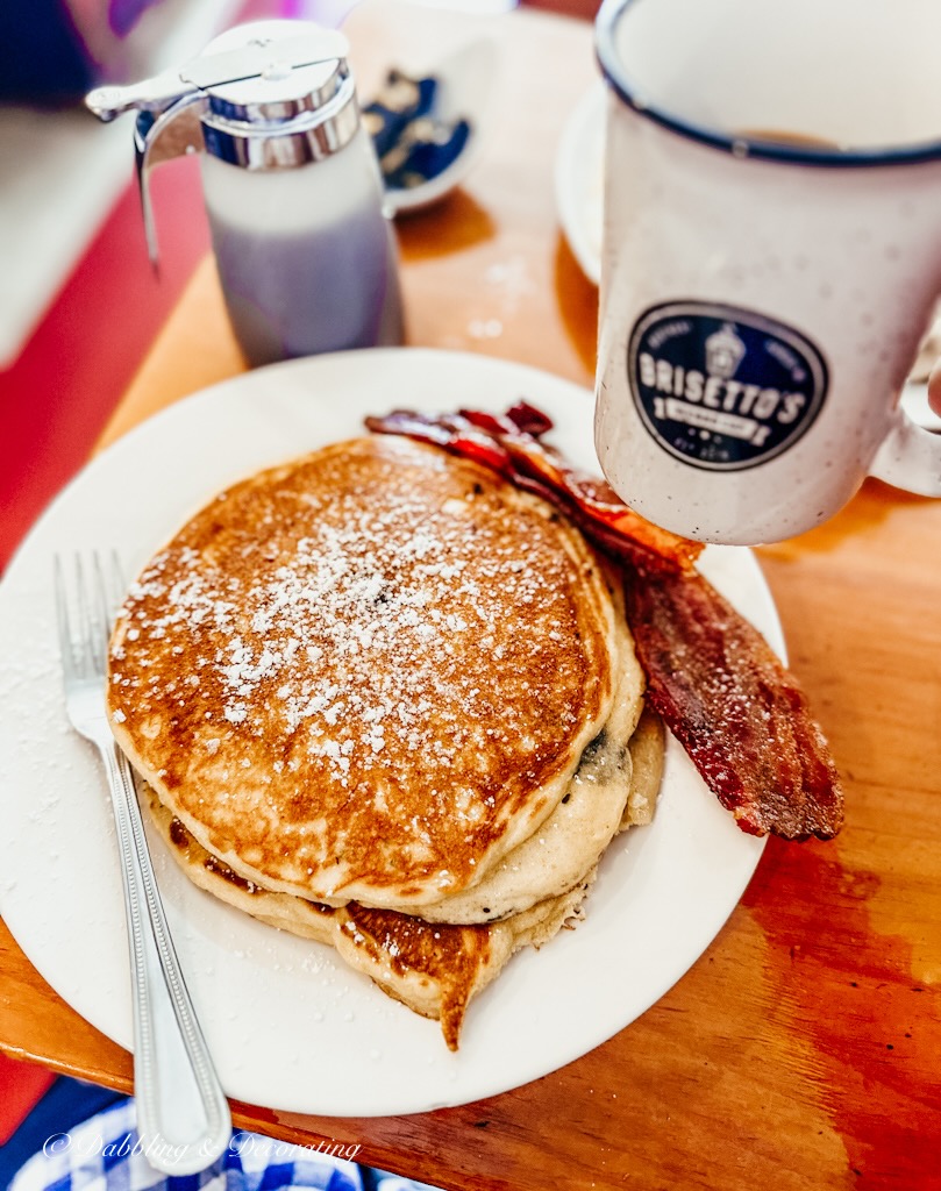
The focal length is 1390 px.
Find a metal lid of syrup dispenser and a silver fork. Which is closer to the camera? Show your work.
Metal lid of syrup dispenser: pixel (243, 104), depth ≈ 44.7 cm
Silver fork: pixel (155, 963), depth ≈ 40.2 cm
Compare the depths: 40.2 < 44.7
Closer: silver fork
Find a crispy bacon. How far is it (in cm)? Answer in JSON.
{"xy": [675, 636], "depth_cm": 45.5}
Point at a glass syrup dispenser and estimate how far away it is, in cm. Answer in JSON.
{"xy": [277, 185], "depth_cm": 47.6}
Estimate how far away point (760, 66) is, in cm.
34.5
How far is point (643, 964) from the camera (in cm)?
40.5
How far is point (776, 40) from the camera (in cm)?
34.1
